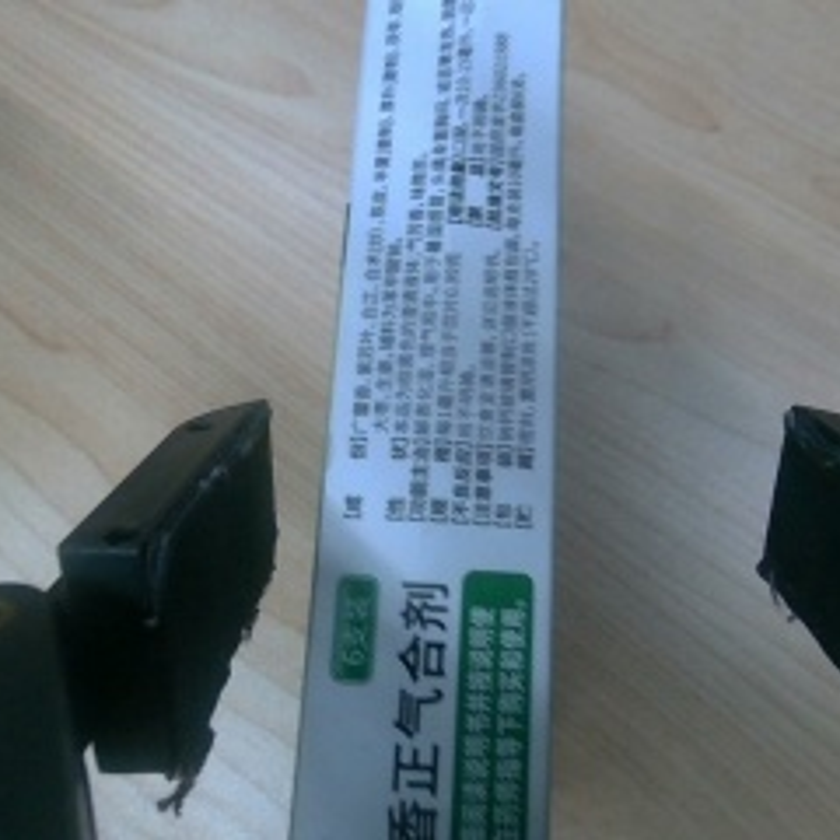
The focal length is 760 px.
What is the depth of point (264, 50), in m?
0.21
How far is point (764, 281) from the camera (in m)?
0.20
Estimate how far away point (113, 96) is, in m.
0.20
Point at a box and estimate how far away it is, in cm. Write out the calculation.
Position in the image: (453, 351)
Edge pixels: (331, 416), (555, 424)
Size in pixels = √((555 − 331)² + (424 − 416)²) = 224 px
Physical size ≈ 2.7 cm
Distance from the camera = focal length × physical size ÷ size in pixels = 760 × 2.7 ÷ 224 = 9.2 cm
